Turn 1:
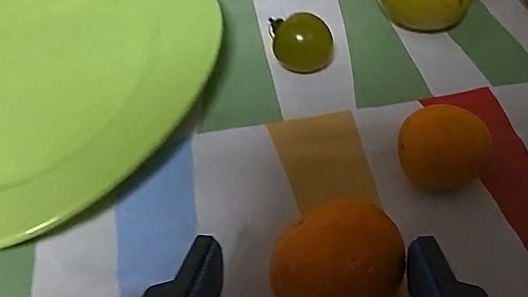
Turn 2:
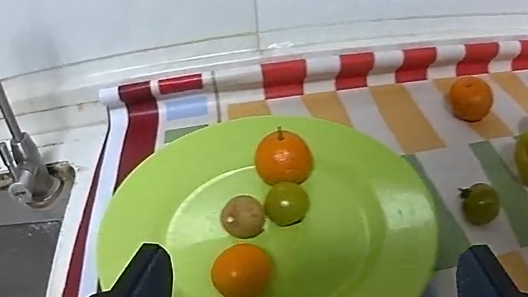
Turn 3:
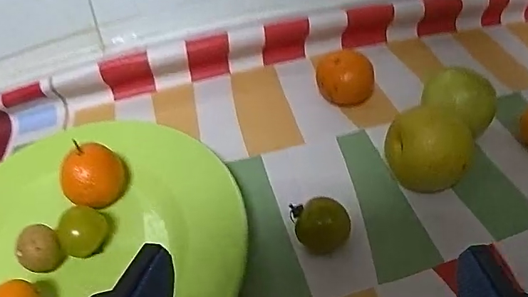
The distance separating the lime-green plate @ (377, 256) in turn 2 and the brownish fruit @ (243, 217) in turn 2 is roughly 8.6 centimetres.
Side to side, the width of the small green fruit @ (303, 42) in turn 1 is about 2.9 centimetres.
